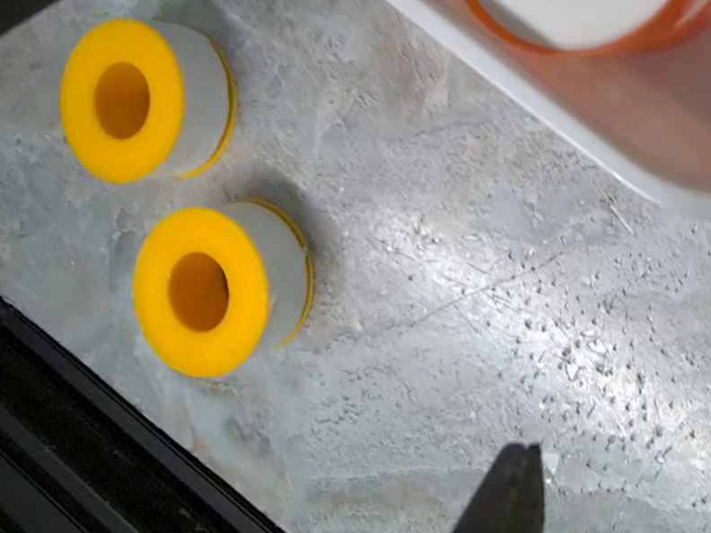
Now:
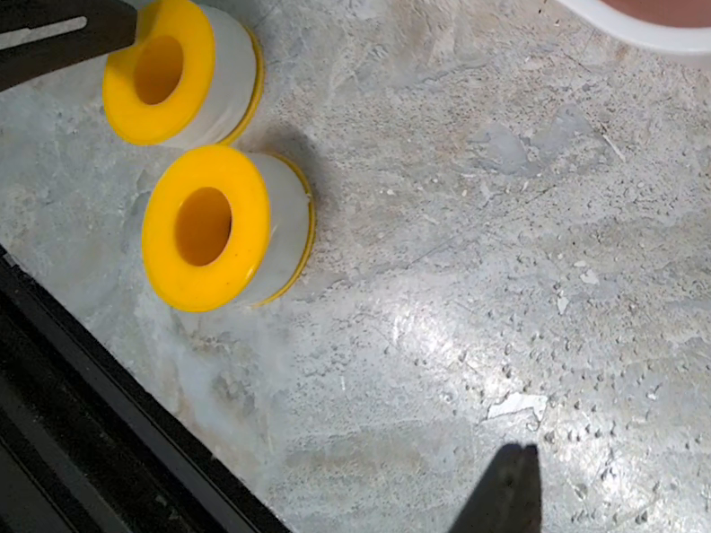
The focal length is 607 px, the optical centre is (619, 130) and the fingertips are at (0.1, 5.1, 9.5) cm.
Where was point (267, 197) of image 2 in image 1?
[263, 266]
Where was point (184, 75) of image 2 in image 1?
[152, 109]
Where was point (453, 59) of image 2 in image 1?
[448, 113]
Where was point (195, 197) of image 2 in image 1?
[186, 261]
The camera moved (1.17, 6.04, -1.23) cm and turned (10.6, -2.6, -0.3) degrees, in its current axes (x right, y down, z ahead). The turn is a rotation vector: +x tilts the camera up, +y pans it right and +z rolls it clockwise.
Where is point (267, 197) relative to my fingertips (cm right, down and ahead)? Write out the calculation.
Same point in image 1: (263, 266)
Lens distortion: small
With the camera's turn undone = (263, 266) rotated by (-10.6, 2.6, 0.3) degrees = (278, 383)
Shift in y = 383 - 197 = 186 px
Pixels from centre = 383 - 130 = 253 px
Depth = (focal length * move down - pixels from centre * move ahead) / shift = (607 * 6.04 - 253 * (-1.23)) / 186 = (3666.28 - (-311.19)) / 186 = 3977.47 / 186 = 21.4 cm
Right of the camera ~ -12.5 cm
Down from the camera ~ 2.2 cm
Offset = (right, down, depth) - fingertips = (-12.5, 2.2, 21.4) - (0.1, 5.1, 9.5) = (-12.6, -2.9, 11.9) cm
Between the fingers? no
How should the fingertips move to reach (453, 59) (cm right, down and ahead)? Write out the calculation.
Same point in image 1: (448, 113)
Lens distortion: small
With the camera's turn undone = (448, 113) rotated by (-10.6, 2.6, 0.3) degrees = (475, 225)
Shift in y = 225 - 59 = 166 px
Pixels from centre = 225 - 130 = 95 px
Depth = (focal length * move down - pixels from centre * move ahead) / shift = (607 * 6.04 - 95 * (-1.23)) / 166 = (3666.28 - (-116.85)) / 166 = 3783.13 / 166 = 22.8 cm
Right of the camera ~ -6.3 cm
Down from the camera ~ -2.5 cm
Offset = (right, down, depth) - fingertips = (-6.3, -2.5, 22.8) - (0.1, 5.1, 9.5) = (-6.4, -7.6, 13.3) cm
Between the fingers? no
